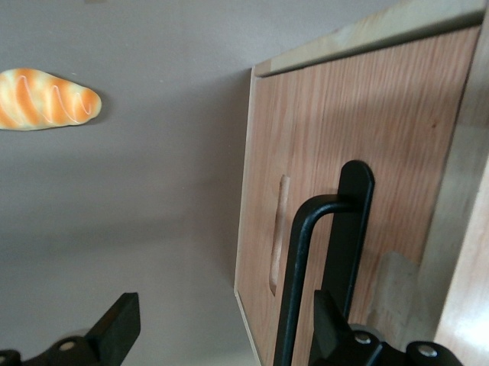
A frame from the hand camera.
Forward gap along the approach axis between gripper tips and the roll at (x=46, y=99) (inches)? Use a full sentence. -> Depth-wise, along the approach, the roll at (x=46, y=99) lies in front of the fingers by 6.7 in.
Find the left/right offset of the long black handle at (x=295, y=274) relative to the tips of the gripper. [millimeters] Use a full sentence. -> The left/right gap between the gripper fingers and the long black handle at (x=295, y=274) measures 42 mm right.
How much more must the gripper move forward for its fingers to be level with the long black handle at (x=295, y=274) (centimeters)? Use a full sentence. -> Only counting the approach direction, the long black handle at (x=295, y=274) is forward of the fingertip plane by 1.5 cm.
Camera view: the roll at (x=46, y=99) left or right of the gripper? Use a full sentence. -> With the gripper as reference, the roll at (x=46, y=99) sits to the left.
